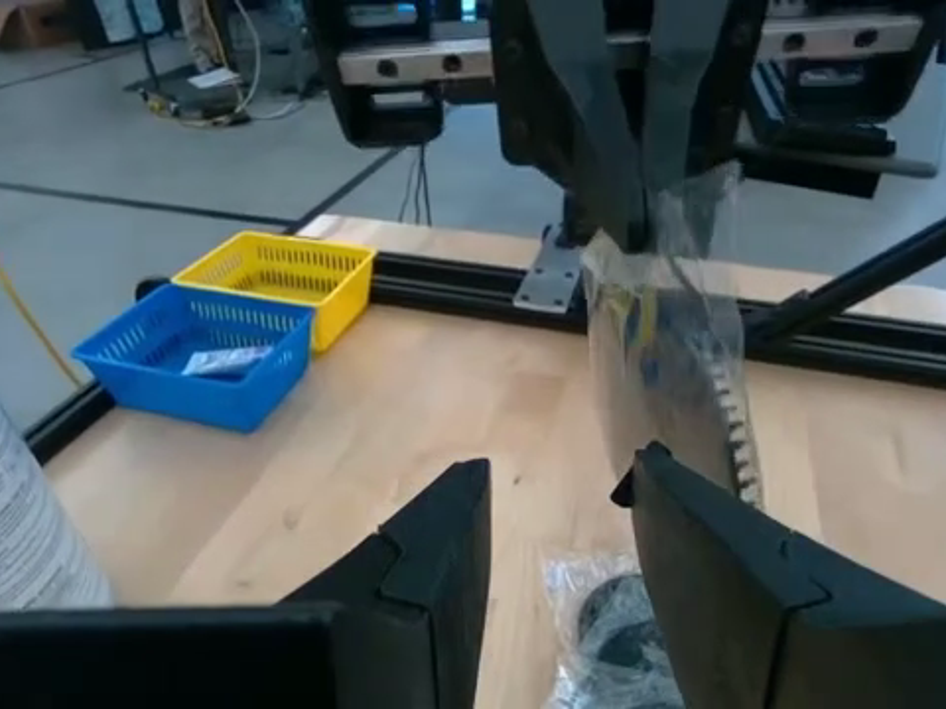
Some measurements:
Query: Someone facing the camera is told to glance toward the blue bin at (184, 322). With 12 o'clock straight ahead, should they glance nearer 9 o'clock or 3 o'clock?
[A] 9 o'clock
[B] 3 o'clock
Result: B
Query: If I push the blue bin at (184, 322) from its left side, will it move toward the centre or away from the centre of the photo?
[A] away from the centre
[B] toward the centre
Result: B
